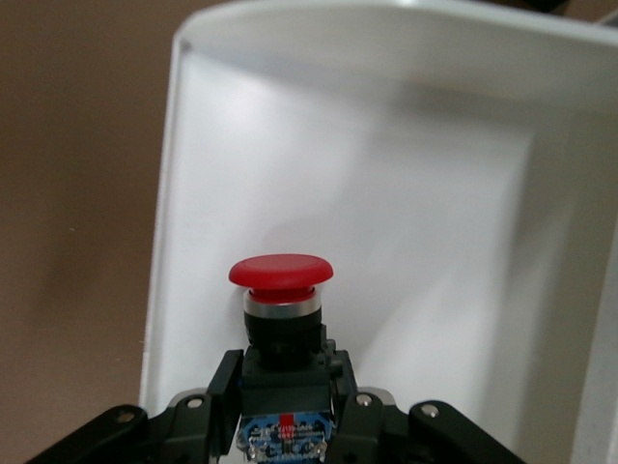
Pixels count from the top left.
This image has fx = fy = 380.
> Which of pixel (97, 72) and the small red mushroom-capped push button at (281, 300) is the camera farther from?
pixel (97, 72)
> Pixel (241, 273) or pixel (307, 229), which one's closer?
pixel (241, 273)
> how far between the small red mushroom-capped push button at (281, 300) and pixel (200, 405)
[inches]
1.7 inches
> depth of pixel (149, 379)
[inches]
6.2 inches
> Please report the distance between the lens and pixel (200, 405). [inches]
4.5 inches
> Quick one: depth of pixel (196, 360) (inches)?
6.1 inches
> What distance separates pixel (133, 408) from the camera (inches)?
4.4 inches
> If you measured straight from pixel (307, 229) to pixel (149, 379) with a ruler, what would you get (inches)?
3.6 inches
